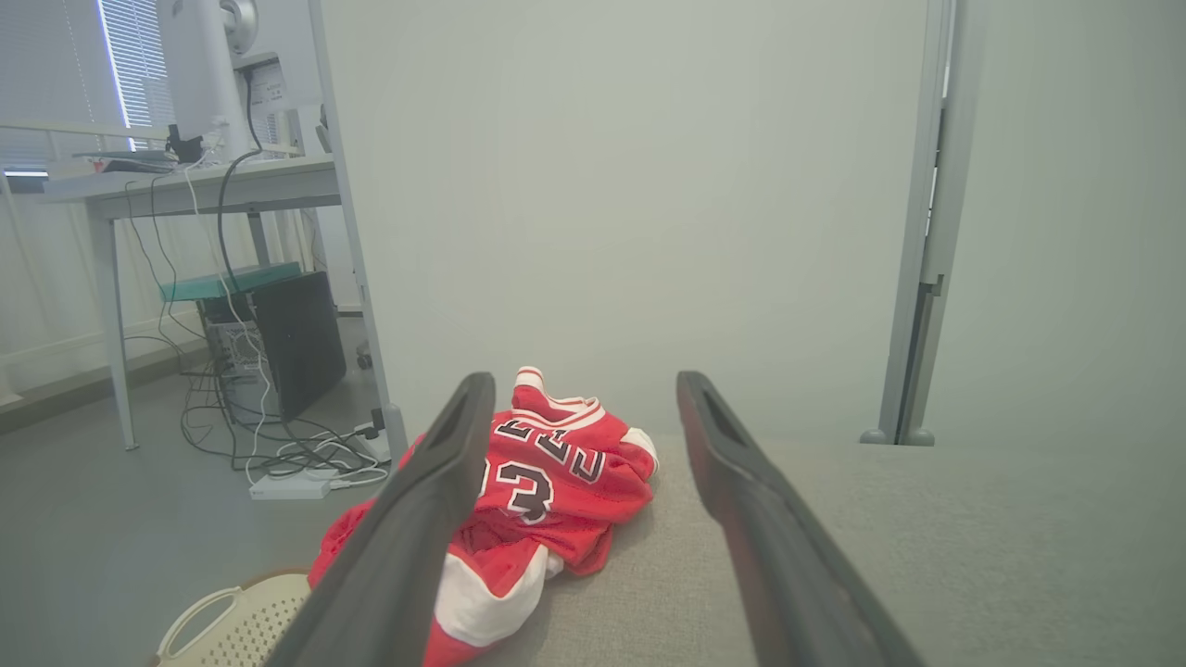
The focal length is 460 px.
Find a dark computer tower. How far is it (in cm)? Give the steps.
Pixel: (285, 311)
Endpoints: (261, 286), (294, 417)
Size in the image = √((294 - 261)² + (417 - 286)²) = 135 px
Real size ≈ 47.6 cm
Depth = focal length × real size / size in the image = 460 × 47.6 / 135 = 162.2 cm
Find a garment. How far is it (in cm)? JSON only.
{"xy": [570, 459], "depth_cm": 32.3}
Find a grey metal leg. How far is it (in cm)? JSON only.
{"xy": [100, 225], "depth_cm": 119.6}
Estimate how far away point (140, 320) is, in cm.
200.7
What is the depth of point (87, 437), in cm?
153.6
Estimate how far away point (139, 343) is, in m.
2.059
